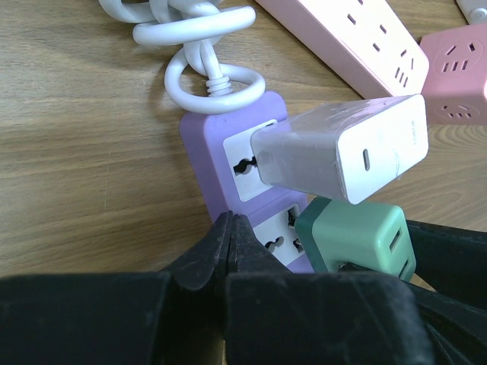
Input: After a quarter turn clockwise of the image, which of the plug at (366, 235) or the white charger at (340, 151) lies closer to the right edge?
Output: the white charger
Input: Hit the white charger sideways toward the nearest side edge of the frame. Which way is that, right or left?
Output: right
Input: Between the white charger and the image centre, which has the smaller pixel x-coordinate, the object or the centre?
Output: the centre
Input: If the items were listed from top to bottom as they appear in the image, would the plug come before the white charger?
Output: no
